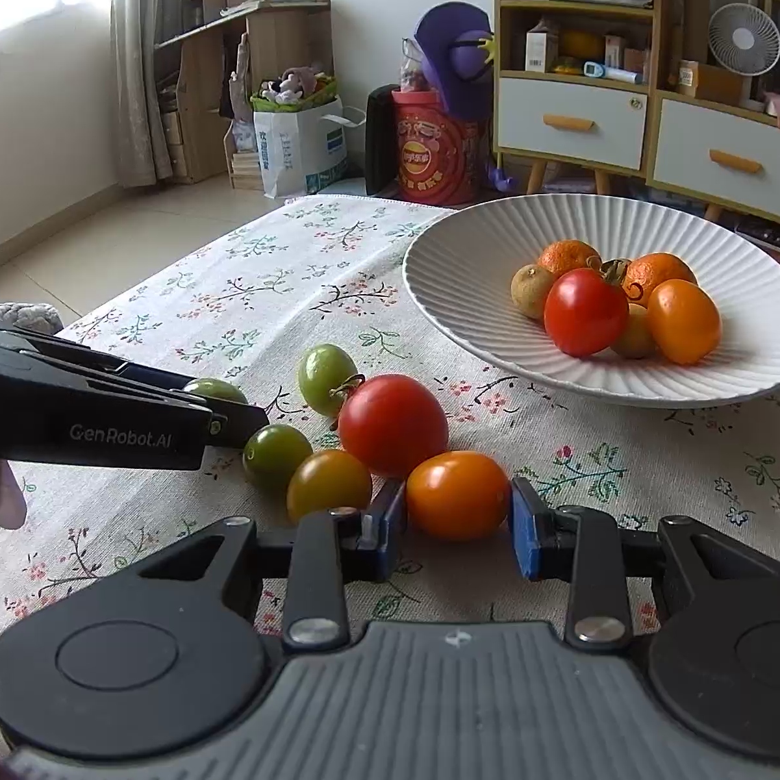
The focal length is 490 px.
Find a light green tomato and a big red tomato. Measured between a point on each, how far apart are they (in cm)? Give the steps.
Light green tomato: at (324, 367), depth ≈ 19.2 cm
Big red tomato: at (584, 315), depth ≈ 18.6 cm
Difference in the image plane ≈ 10.6 cm
Depth difference = 19.2 - 18.6 = 0.6 cm
Distance = sqrt(difference in the image plane^2 + depth difference^2) = sqrt(10.6^2 + 0.6^2) = 10.6 cm
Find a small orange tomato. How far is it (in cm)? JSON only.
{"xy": [458, 493], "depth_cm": 12.4}
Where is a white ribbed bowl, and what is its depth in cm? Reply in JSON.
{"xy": [458, 271], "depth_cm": 24.0}
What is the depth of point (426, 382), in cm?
21.7
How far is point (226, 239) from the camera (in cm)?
36.8
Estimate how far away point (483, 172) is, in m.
1.30
